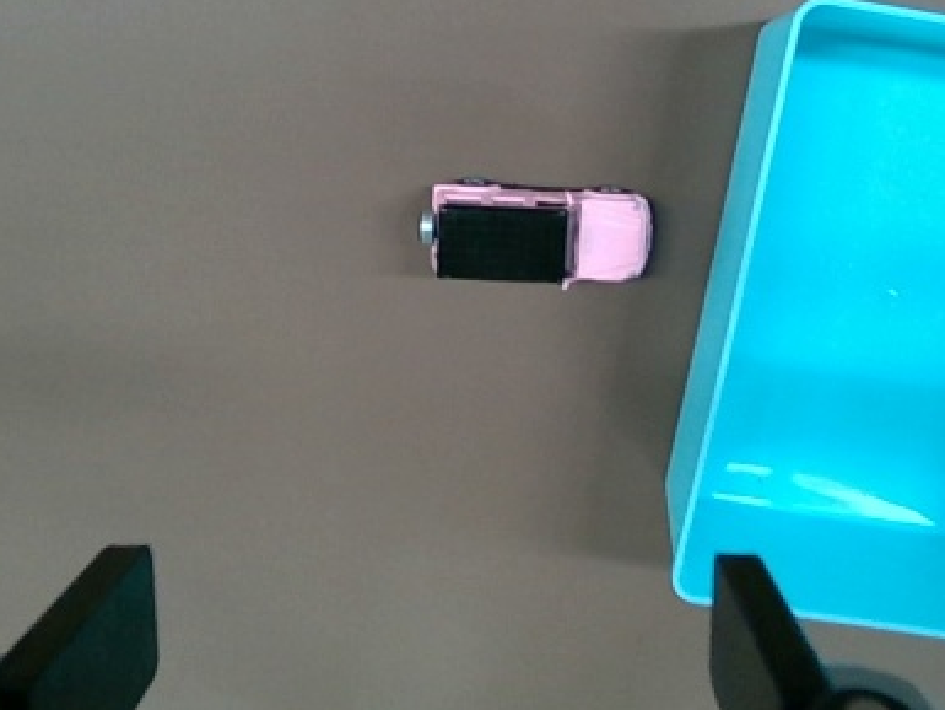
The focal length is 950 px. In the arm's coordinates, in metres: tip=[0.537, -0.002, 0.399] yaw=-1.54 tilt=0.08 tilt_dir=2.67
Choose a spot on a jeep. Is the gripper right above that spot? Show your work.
Jeep: pixel (533, 237)
Where the gripper would land: (503, 213)
Error right in the image: about 0.017 m
Error up in the image: about -0.014 m
Image right, in the arm's axes = (cos(yaw), sin(yaw)) = (cos(-1.54), sin(-1.54)) = (0.031, -1.000)
Image up, in the arm's axes = (-sin(yaw), cos(yaw)) = (1.000, 0.031)
Move = error right * image right + error up * image up = 0.017 * (0.031, -1.000) + (-0.014) * (1.000, 0.031) = (-0.013, -0.017) m
Goal = tip + move = (0.537, -0.002) + (-0.013, -0.017) = (0.524, -0.019) m
Length of the move = sqrt((-0.013)^2 + (-0.017)^2) = 0.021 m
Lined up (within 0.02 m)? 0.021 >= 0.02, so no
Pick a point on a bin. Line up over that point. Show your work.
Bin: pixel (717, 345)
Where the gripper would land: (503, 213)
Error right in the image: about 0.107 m
Error up in the image: about -0.059 m
Image right, in the arm's axes = (cos(yaw), sin(yaw)) = (cos(-1.54), sin(-1.54)) = (0.031, -1.000)
Image up, in the arm's axes = (-sin(yaw), cos(yaw)) = (1.000, 0.031)
Move = error right * image right + error up * image up = 0.107 * (0.031, -1.000) + (-0.059) * (1.000, 0.031) = (-0.056, -0.109) m
Goal = tip + move = (0.537, -0.002) + (-0.056, -0.109) = (0.481, -0.111) m
Length of the move = sqrt((-0.056)^2 + (-0.109)^2) = 0.123 m
Lined up already (within 0.02 m)? 0.123 >= 0.02, so no
